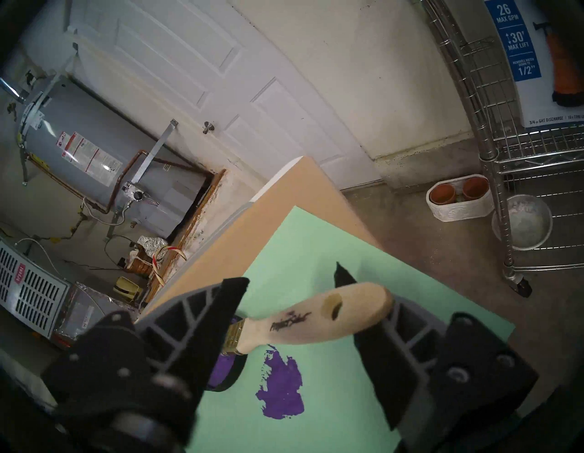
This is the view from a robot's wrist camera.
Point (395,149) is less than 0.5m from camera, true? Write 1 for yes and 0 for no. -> 0
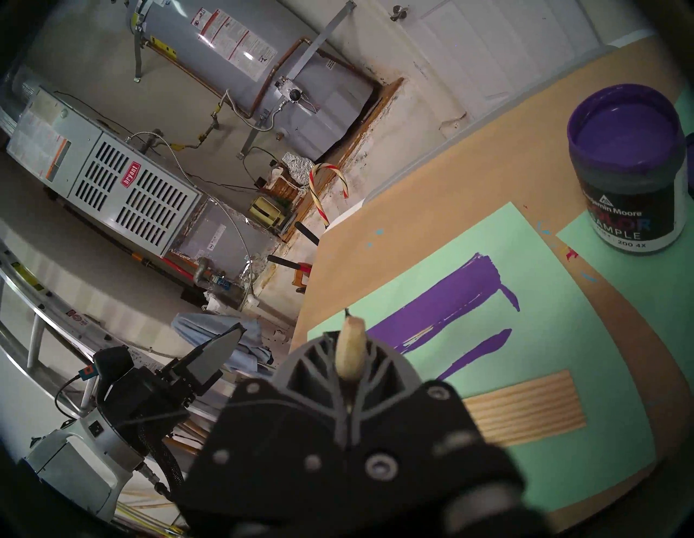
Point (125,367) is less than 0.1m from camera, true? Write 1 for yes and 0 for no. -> 0
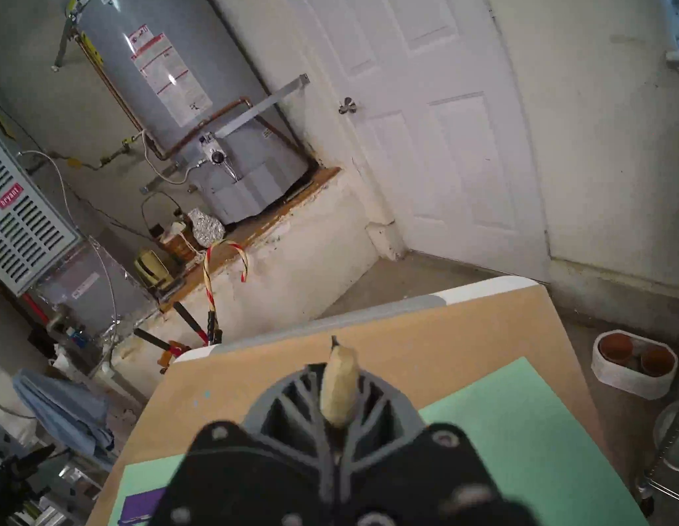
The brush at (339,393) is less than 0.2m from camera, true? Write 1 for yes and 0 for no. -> 1
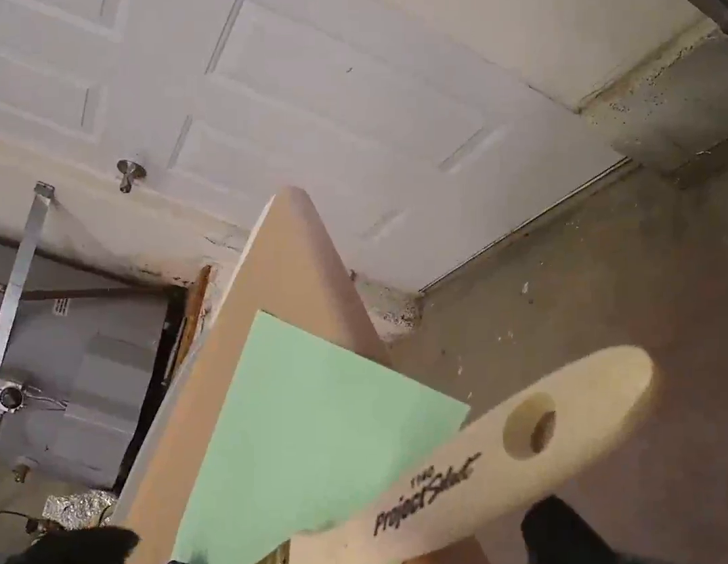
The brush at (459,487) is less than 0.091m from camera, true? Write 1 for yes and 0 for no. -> 0
